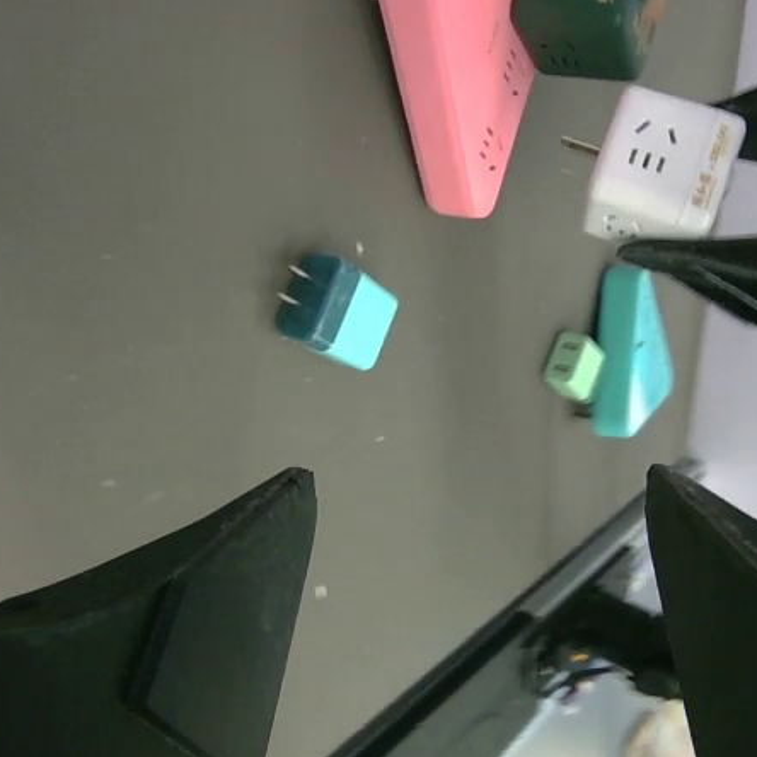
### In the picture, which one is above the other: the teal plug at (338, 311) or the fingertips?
the teal plug at (338, 311)

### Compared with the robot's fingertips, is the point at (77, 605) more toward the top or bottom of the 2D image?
bottom

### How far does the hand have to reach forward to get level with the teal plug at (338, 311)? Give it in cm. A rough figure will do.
approx. 14 cm

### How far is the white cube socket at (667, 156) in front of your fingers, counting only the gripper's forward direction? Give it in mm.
approx. 187 mm

